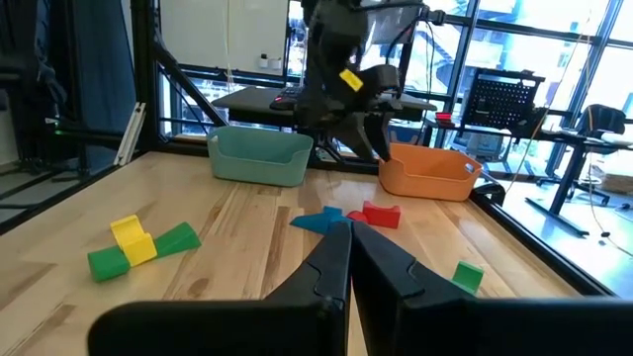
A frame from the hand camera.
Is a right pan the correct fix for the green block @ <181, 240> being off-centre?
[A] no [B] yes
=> [A]
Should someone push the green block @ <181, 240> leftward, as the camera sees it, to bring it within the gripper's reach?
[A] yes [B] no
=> [B]
